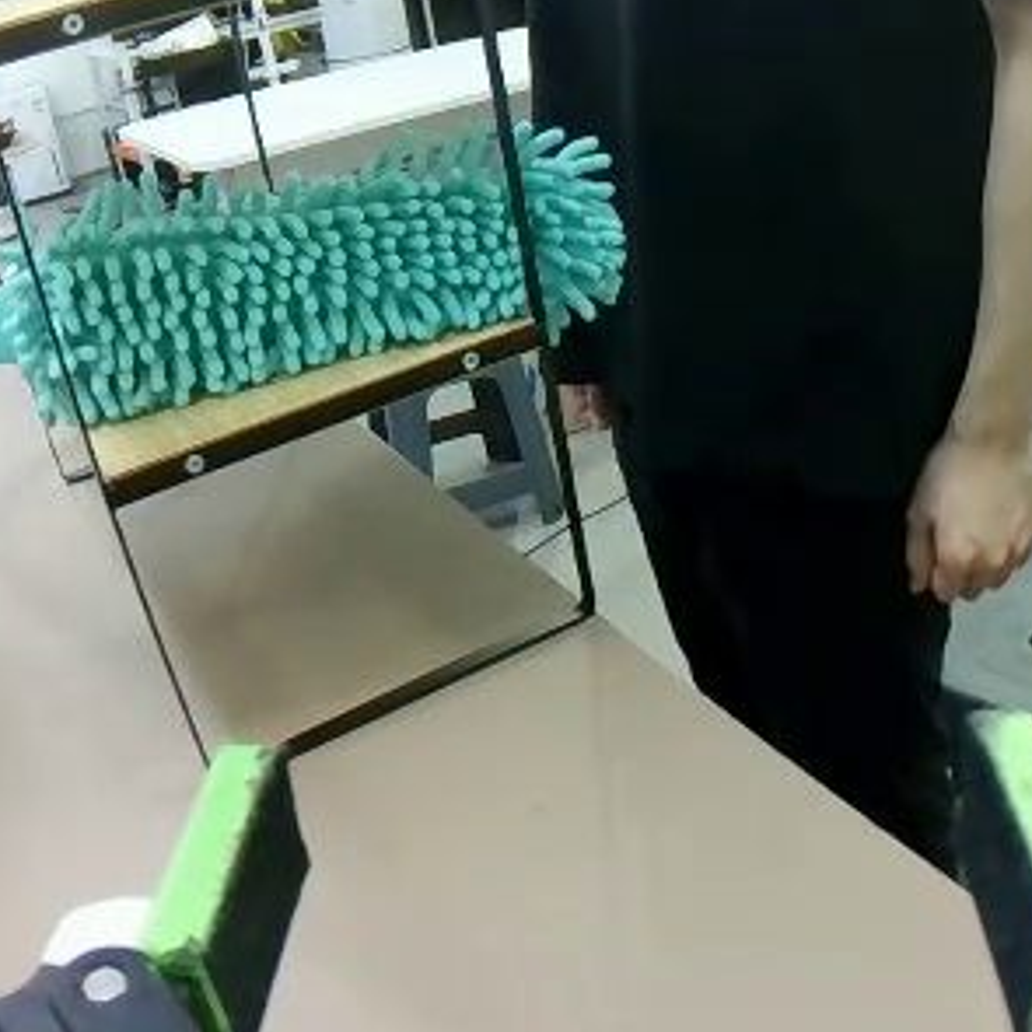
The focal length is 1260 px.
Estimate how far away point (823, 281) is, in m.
0.685
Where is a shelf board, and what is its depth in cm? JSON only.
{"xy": [148, 453], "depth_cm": 49.5}
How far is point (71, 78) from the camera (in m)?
5.343
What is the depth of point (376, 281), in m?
0.564
